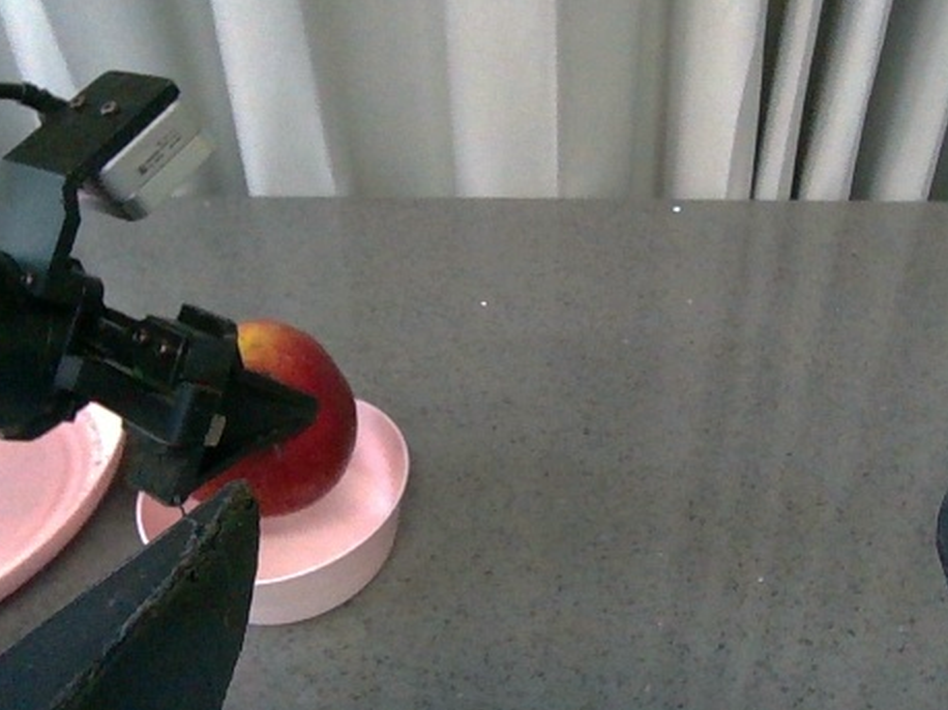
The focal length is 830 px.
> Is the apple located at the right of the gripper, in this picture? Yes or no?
no
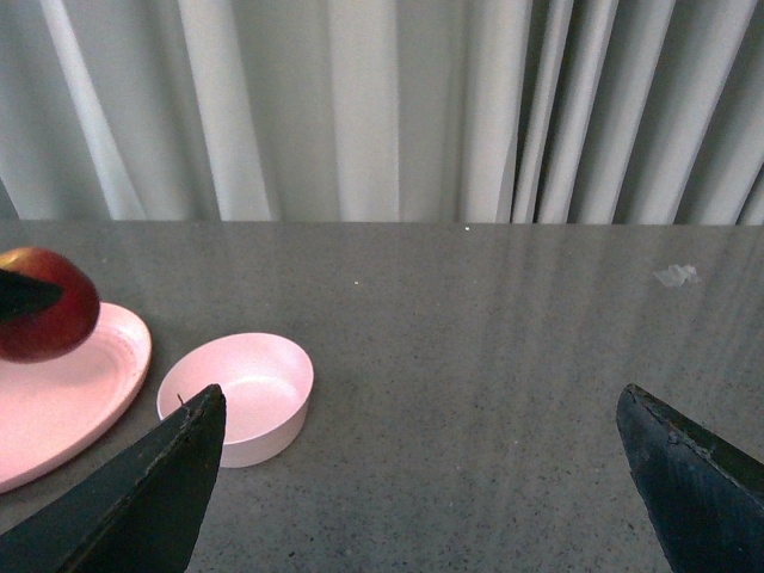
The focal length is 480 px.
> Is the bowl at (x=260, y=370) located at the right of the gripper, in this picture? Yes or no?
no
